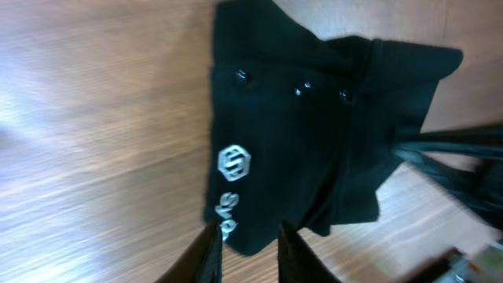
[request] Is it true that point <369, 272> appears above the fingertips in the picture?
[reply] No
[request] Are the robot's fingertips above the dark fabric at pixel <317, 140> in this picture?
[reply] No
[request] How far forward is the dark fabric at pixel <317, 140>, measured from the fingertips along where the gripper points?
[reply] 0.165 metres
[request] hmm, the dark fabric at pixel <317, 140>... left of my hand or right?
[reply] Right
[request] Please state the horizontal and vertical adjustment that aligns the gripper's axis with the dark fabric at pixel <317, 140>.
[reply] 0.067 metres to the right; 0.041 metres down
